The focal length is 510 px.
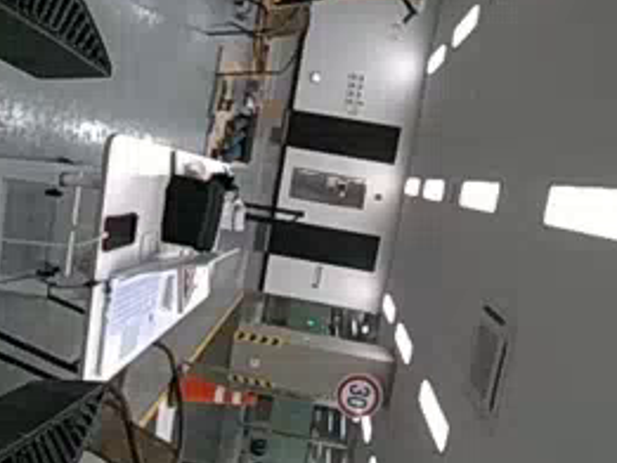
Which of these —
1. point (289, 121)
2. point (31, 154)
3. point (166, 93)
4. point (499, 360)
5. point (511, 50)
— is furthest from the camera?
point (289, 121)

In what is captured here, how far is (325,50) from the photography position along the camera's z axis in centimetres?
891.9

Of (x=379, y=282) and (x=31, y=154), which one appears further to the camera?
(x=379, y=282)

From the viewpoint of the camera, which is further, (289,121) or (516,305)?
(289,121)

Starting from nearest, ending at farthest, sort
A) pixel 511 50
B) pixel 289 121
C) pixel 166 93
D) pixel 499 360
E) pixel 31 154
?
pixel 31 154
pixel 166 93
pixel 499 360
pixel 511 50
pixel 289 121

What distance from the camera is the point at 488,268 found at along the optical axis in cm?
442.2

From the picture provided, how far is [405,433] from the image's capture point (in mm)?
6272

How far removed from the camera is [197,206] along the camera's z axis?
1.476 meters

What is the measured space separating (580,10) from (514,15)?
146.1 cm

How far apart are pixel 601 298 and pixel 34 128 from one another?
110.36 inches

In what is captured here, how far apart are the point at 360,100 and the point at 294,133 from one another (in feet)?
4.263

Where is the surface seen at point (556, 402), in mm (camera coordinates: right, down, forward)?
(1422, 984, 2941)

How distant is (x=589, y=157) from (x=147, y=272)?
109.79 inches

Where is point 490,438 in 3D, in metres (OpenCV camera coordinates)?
(1.334, 1.520, 3.763)

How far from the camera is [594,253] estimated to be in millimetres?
2817

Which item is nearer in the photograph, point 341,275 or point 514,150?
point 514,150

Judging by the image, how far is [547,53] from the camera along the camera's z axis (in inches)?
154.07

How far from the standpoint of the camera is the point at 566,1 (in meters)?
3.754

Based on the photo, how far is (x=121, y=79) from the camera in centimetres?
270.7

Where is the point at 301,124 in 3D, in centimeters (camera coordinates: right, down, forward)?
(-12.8, -192.4, 914.7)

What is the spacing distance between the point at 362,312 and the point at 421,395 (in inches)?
146.91

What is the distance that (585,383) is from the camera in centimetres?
269.5

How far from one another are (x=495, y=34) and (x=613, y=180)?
10.515ft
